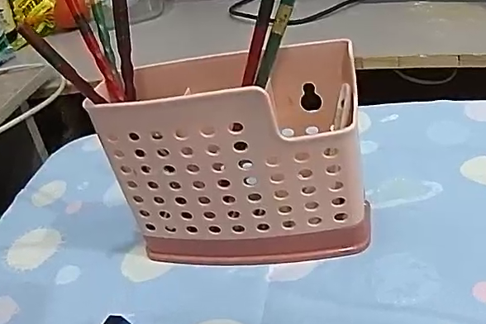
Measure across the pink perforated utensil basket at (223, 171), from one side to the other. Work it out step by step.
Physical span ≈ 15.9 cm
Edges: (215, 56), (241, 263)
Span in the image = √((241 − 215)² + (263 − 56)²) = 209 px
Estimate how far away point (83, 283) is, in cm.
39.5
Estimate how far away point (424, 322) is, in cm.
32.2
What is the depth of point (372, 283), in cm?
35.7
